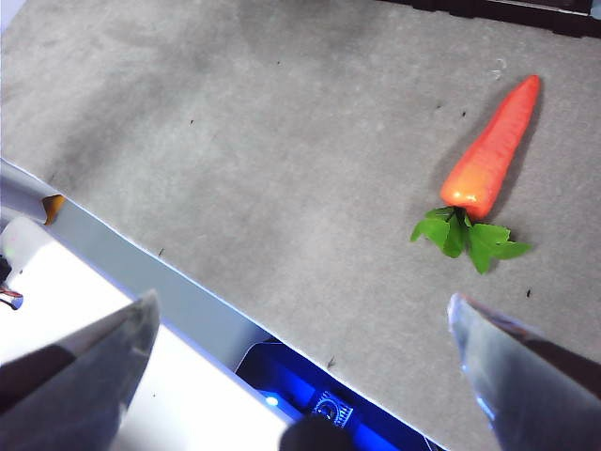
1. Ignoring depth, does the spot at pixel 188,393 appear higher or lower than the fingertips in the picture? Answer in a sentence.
In the picture, the spot at pixel 188,393 appears lower than the fingertips.
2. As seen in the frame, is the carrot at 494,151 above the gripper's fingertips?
Yes.
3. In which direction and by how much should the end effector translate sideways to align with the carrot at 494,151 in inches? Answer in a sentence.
The lateral shift required before the jaws line up with the carrot at 494,151 is 5.7 in right.
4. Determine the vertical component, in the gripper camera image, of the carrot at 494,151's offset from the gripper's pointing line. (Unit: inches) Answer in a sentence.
Relative to where the jaws point in the wrist view, the carrot at 494,151 is 0.2 in up.
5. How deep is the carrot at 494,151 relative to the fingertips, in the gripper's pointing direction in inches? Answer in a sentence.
Along where the gripper points, the separation between its tips and the carrot at 494,151 is 8.4 in.
